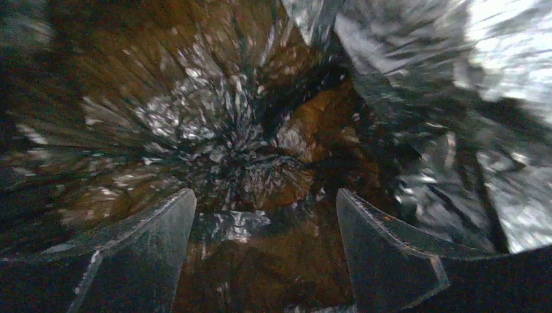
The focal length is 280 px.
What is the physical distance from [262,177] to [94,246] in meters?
0.214

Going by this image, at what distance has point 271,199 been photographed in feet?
0.929

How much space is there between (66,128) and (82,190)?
0.039m

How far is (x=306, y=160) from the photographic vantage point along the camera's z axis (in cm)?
26.6

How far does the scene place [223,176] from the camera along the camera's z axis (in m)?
0.279

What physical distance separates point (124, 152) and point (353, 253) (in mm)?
180

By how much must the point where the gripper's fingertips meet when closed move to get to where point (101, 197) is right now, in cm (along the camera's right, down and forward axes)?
(-11.3, 0.7, 3.9)

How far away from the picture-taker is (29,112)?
6.03 inches

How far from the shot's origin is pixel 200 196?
272 mm

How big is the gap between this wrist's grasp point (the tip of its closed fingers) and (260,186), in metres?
0.139

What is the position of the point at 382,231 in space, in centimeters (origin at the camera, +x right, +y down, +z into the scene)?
(3.2, 2.2, 8.7)

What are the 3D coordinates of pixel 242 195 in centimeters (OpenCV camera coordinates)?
(-3.7, 3.6, 28.4)

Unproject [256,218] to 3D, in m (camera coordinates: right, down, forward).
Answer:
(-0.019, 0.050, 0.240)

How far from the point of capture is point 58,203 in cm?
16.3

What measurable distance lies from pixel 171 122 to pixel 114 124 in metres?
0.043

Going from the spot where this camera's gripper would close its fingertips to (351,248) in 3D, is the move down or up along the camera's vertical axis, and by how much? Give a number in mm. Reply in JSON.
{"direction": "down", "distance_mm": 19}

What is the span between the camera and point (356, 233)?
11.1 centimetres

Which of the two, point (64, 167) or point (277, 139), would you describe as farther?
point (277, 139)

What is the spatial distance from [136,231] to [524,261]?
94mm

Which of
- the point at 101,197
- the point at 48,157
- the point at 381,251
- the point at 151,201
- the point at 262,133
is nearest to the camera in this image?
the point at 381,251

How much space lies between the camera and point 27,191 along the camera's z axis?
0.149 m

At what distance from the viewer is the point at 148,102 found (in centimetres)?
21.4

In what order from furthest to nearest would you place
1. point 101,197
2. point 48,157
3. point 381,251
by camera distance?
point 101,197 > point 48,157 > point 381,251

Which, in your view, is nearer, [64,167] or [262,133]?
[64,167]

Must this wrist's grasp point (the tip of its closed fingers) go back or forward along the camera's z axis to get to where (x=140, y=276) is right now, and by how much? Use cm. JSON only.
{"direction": "back", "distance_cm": 6.1}

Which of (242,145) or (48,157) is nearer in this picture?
(48,157)

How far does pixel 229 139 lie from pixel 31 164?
14.2cm
